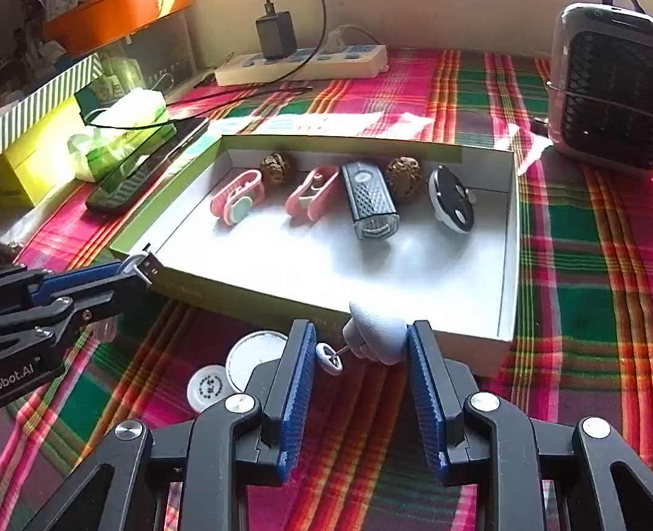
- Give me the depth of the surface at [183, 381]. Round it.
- 8 inches
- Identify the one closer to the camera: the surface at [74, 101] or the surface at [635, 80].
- The surface at [635, 80]
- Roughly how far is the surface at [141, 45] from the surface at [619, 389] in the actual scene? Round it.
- 28 inches
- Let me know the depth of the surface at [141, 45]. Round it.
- 19 inches
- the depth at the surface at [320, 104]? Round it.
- 15 inches
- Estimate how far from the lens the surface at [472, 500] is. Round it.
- 5 inches
